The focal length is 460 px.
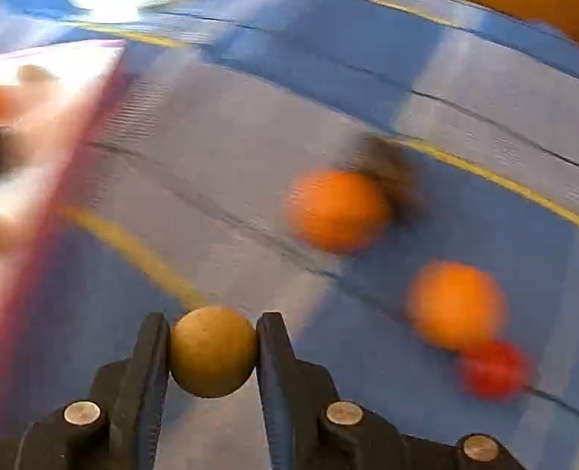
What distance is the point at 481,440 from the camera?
75 mm

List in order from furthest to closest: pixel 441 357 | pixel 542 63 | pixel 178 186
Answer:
pixel 542 63 > pixel 178 186 > pixel 441 357

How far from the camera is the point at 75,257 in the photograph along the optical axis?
0.730 ft

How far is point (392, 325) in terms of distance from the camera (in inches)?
8.22

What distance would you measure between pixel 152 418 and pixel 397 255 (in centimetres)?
16.8

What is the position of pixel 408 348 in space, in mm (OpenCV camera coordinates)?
(56, 52, 203)

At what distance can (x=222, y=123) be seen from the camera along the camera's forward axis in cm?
28.0

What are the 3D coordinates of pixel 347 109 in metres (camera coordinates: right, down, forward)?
(0.039, -0.080, 0.289)

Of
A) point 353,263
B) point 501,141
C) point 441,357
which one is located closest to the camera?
point 441,357

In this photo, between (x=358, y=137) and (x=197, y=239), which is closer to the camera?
(x=197, y=239)

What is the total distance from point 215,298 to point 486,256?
142 millimetres

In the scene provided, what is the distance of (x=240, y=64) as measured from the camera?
313mm

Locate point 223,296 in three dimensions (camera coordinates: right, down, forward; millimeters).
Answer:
(-31, 30, 216)

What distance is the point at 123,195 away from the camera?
0.802ft

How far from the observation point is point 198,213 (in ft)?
0.794

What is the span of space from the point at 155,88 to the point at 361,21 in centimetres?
18.0

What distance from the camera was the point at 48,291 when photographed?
0.211m

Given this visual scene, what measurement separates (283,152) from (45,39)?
0.286 meters

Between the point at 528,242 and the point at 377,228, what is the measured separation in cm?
9.4

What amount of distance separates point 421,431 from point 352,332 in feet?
0.187

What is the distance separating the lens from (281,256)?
0.230 meters

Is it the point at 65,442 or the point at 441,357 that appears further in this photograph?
the point at 441,357

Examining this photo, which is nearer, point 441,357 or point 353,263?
point 441,357
